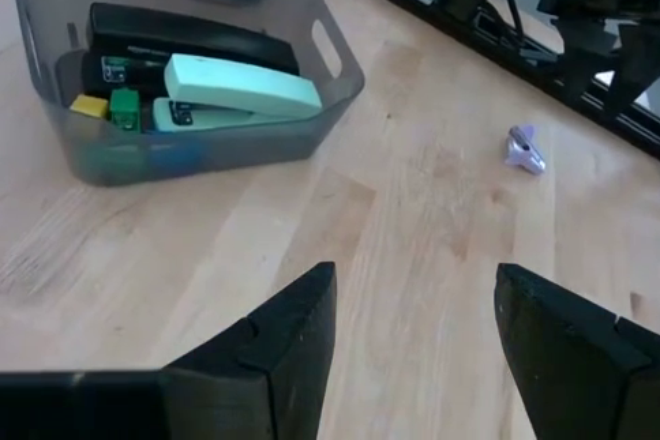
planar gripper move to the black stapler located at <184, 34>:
13.9cm to the left, then 5.9cm up
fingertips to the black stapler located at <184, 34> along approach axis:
22.4cm
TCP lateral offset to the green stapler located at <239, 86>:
10.2cm to the left
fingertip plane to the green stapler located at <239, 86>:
21.3cm
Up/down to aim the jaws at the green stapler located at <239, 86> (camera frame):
up
